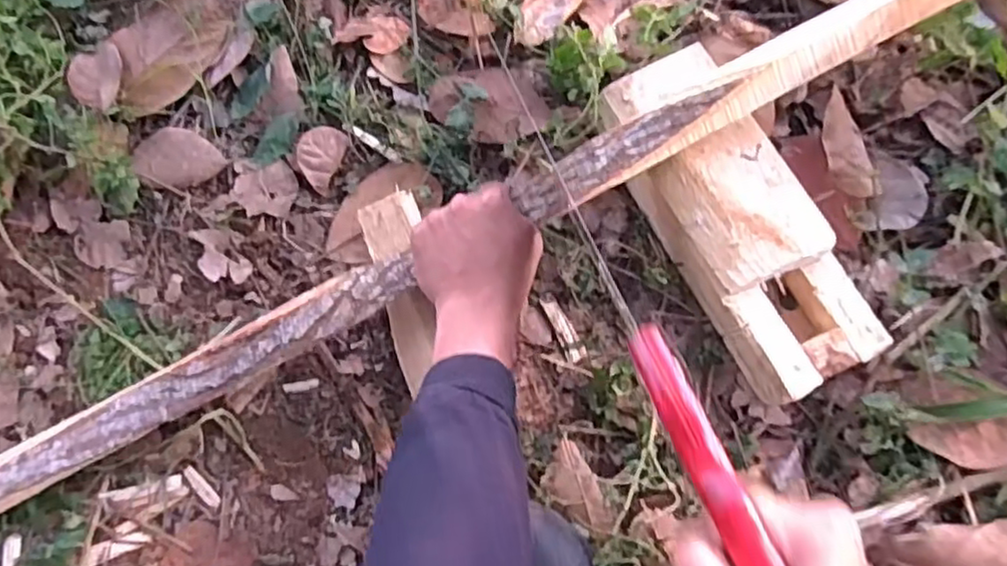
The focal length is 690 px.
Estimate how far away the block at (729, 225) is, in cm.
53.5
